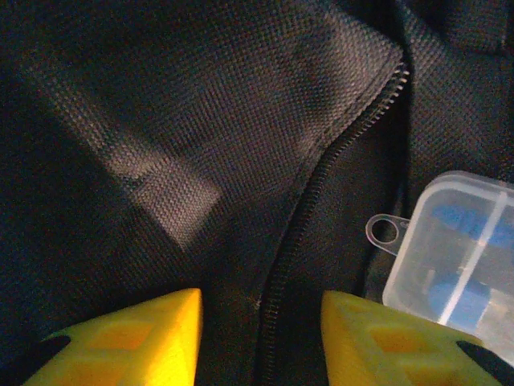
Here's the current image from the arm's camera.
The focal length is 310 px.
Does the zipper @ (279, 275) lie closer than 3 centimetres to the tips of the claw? yes
